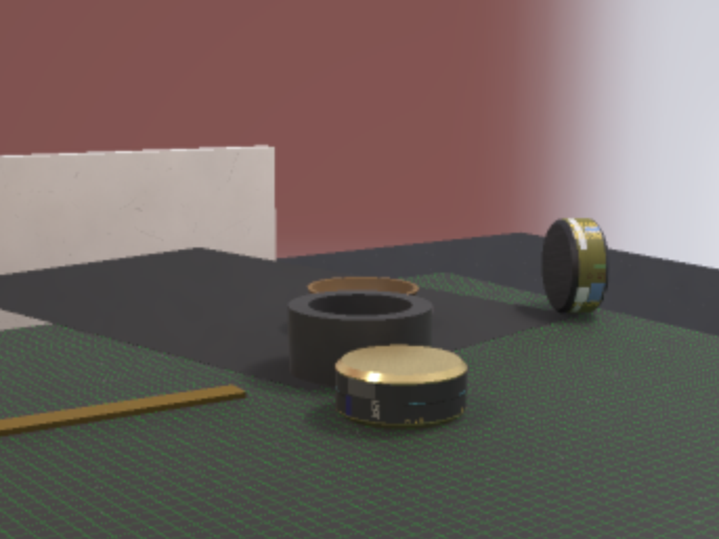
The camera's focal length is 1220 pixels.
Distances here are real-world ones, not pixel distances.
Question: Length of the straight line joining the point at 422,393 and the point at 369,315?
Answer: ~11.8 centimetres

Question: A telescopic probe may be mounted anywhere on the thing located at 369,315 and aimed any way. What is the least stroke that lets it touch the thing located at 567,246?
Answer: ~19.1 centimetres

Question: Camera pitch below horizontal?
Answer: ~10°

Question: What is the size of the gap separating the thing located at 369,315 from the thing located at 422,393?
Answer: ~1.7 centimetres

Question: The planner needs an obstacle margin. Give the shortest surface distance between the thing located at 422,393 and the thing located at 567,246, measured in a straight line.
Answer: ~26.8 centimetres

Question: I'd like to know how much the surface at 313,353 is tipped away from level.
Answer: ~90°

